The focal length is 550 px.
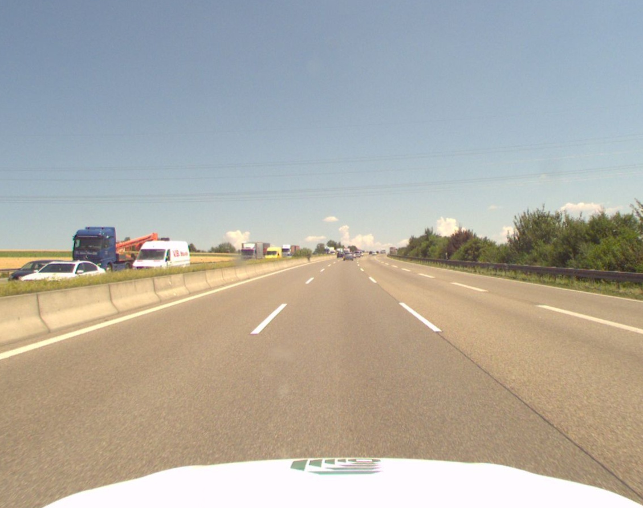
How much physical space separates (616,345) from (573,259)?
79.3 ft

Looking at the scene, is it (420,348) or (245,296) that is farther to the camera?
(245,296)

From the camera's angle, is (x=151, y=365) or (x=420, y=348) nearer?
(x=151, y=365)

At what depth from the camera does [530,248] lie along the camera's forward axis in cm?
4054

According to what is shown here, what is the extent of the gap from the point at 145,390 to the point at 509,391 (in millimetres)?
4049

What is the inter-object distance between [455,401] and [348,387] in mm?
1288

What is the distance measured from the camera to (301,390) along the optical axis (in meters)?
6.24

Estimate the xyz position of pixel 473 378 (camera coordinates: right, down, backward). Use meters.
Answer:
(1.87, 1.50, -6.77)

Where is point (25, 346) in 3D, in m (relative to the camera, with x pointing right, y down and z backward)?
(-5.11, 1.57, -9.64)

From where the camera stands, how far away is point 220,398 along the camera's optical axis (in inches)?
233

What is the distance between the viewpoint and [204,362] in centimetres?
789

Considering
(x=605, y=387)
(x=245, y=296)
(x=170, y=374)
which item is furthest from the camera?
(x=245, y=296)

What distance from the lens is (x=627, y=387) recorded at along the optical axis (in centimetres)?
614

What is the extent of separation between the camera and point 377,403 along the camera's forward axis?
18.8ft

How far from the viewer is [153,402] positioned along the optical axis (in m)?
5.79

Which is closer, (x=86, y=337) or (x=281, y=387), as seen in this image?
(x=281, y=387)

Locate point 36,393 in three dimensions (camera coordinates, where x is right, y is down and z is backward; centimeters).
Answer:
(-322, 155, -633)

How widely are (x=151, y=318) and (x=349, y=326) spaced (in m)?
5.16

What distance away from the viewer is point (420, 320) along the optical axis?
1251 cm

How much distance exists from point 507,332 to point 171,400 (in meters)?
6.87

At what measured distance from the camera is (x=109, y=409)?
5.57 meters

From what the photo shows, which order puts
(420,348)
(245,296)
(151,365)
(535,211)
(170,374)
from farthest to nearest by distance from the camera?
(535,211) → (245,296) → (420,348) → (151,365) → (170,374)

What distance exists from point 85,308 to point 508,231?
3825 centimetres
